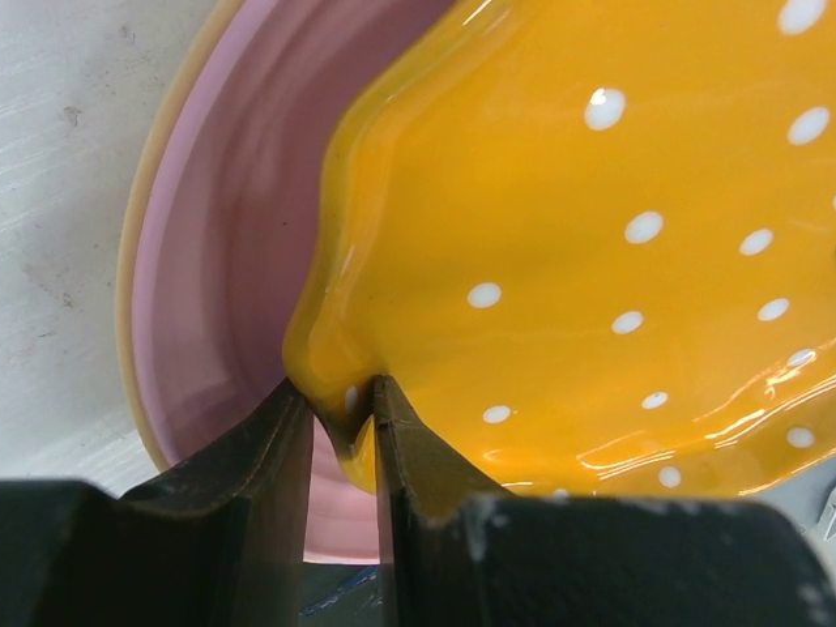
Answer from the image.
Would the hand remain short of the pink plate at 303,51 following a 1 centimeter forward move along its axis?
Yep
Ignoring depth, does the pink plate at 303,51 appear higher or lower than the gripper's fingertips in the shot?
Higher
